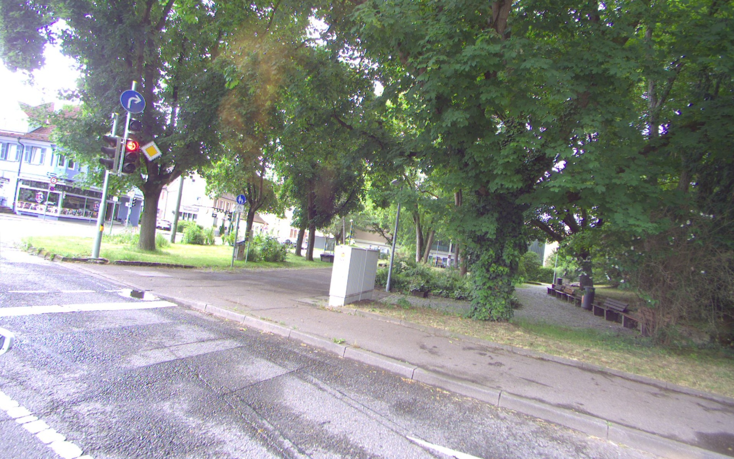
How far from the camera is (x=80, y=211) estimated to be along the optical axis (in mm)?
38668

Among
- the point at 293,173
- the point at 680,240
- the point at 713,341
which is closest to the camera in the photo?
the point at 680,240

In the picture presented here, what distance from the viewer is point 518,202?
23.6 feet

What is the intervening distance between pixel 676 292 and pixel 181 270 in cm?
1296

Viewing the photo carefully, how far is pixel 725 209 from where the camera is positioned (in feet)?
28.2

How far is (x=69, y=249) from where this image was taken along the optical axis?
12.0 meters

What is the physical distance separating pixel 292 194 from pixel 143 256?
12.7 metres

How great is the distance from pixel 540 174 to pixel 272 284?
8122 mm

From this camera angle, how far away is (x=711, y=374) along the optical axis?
6.38 metres

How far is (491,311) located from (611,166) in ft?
12.0

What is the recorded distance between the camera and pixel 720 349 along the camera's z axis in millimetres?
8563

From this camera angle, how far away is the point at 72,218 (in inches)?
1489

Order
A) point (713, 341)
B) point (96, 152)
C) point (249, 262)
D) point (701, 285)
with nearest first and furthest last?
point (701, 285) < point (713, 341) < point (96, 152) < point (249, 262)

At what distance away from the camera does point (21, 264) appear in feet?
29.1

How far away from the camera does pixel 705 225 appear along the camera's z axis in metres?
6.97

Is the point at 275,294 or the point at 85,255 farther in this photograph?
the point at 85,255

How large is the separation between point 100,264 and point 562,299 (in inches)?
886

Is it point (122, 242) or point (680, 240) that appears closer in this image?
point (680, 240)

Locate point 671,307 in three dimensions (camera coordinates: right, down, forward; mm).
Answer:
(6273, 1352, 7811)

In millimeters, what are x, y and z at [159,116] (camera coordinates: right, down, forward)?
(-7398, -4183, 13348)

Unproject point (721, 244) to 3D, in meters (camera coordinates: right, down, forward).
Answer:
(6.57, 0.09, 7.03)

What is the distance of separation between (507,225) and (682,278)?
3.28 m

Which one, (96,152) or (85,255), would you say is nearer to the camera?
(85,255)
